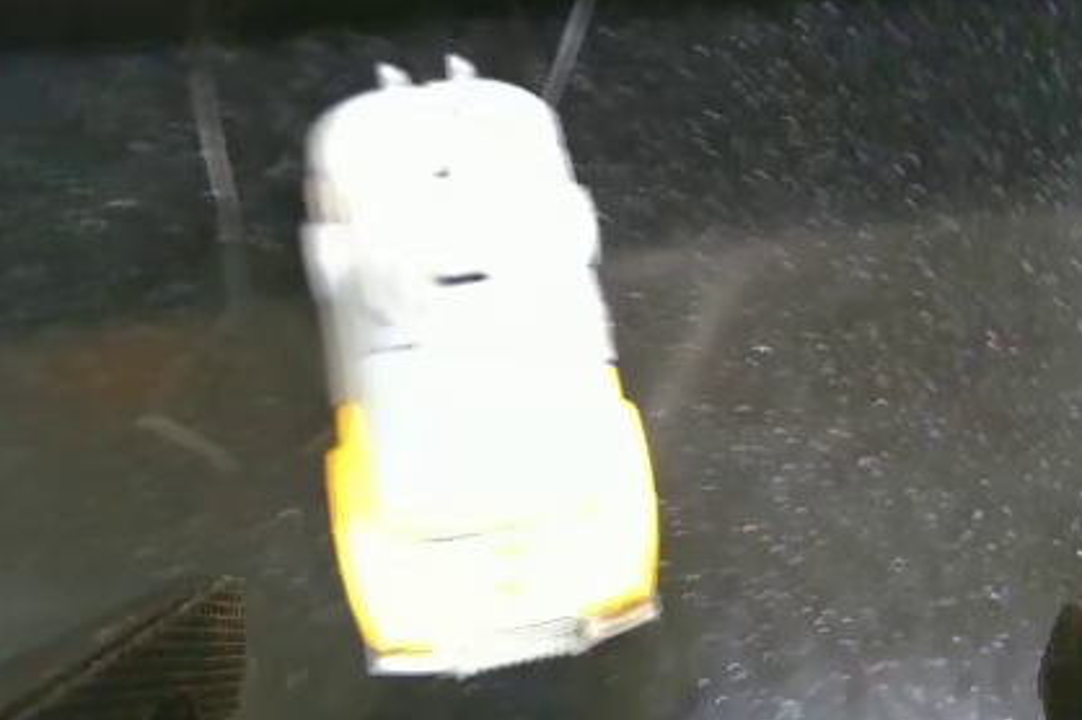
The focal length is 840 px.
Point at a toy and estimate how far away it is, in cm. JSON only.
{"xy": [490, 472], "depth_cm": 12.7}
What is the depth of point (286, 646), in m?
0.18
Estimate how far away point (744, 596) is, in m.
0.19
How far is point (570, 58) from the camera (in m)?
0.24
